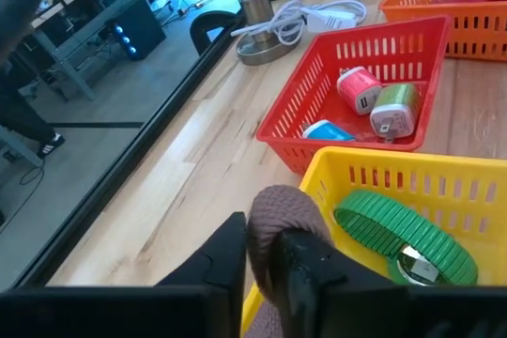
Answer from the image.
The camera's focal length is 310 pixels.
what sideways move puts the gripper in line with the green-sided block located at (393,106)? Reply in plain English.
114 millimeters right, approximately.
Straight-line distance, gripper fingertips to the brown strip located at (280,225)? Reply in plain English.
20 millimeters, roughly.
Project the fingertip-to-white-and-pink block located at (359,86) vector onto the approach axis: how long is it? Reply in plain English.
180 millimeters more.
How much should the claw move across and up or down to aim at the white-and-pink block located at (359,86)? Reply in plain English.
The move is 103 millimeters right and 35 millimeters up.
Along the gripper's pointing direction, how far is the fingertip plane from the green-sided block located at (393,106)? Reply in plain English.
Looks like 138 millimeters.
